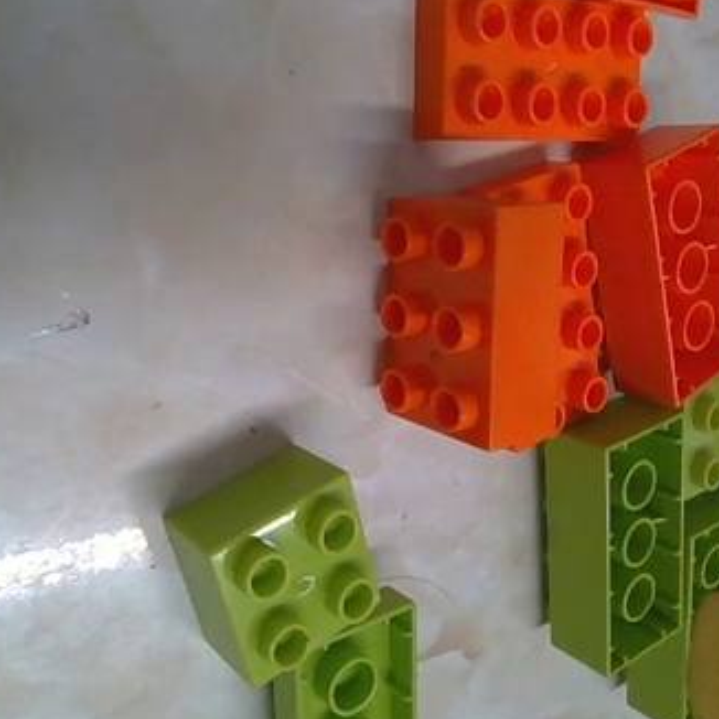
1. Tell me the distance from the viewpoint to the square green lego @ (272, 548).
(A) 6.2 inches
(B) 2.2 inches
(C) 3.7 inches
A
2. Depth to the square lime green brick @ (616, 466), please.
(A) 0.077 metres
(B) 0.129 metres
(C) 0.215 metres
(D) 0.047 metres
C
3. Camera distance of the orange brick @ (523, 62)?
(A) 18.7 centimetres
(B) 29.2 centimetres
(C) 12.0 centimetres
A
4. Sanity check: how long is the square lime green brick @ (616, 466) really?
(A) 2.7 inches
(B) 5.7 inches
A
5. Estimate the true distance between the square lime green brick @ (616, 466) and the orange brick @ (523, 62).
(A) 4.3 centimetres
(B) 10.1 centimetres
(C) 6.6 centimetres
B
